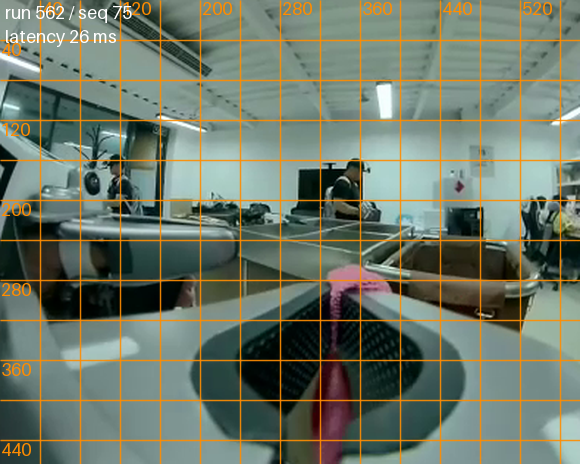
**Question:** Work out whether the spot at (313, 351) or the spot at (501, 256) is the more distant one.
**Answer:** The spot at (501, 256).

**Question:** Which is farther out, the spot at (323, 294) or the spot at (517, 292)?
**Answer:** The spot at (517, 292).

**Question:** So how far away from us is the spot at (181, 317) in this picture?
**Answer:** 8.3cm.

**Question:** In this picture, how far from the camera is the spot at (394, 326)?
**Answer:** 7.5cm.

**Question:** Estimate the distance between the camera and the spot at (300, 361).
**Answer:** 9.8cm.

